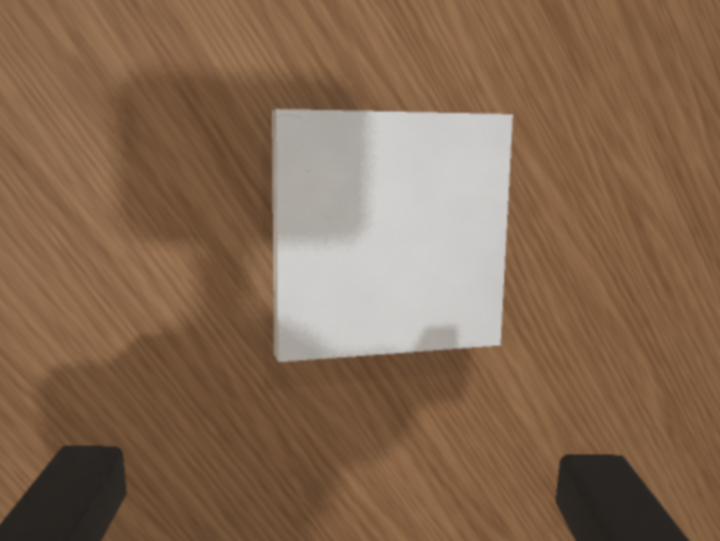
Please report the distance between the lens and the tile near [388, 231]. 0.210 meters
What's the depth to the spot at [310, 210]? 0.201 meters
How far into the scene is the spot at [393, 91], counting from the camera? 0.211 meters
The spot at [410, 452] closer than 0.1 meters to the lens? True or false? false
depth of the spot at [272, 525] 0.226 meters
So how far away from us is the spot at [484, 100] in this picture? 0.221 meters
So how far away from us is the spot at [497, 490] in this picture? 0.252 meters
